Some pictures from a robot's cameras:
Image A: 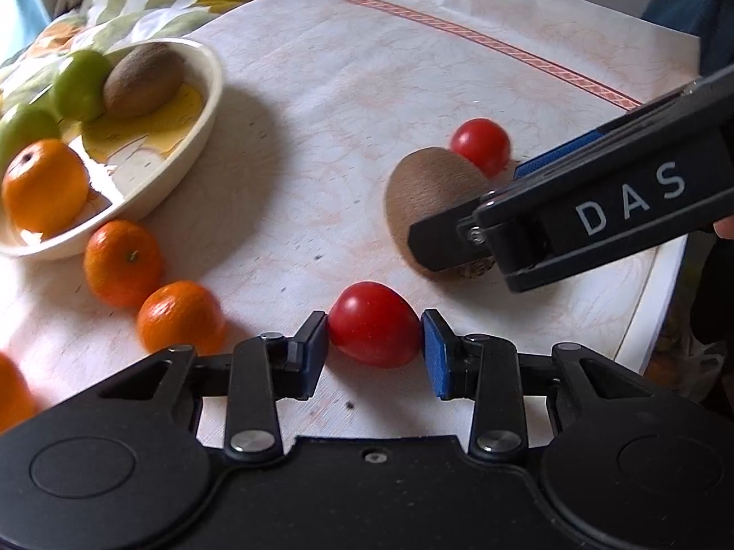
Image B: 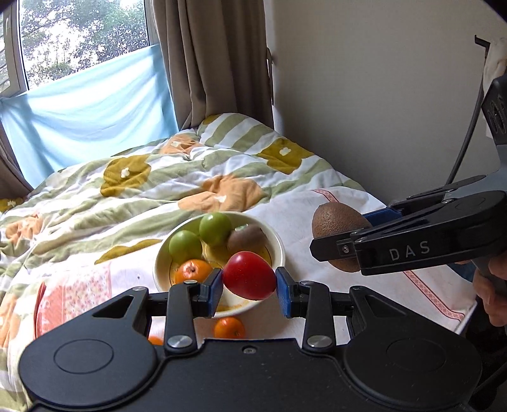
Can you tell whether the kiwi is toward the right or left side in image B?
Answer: right
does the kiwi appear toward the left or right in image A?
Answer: left
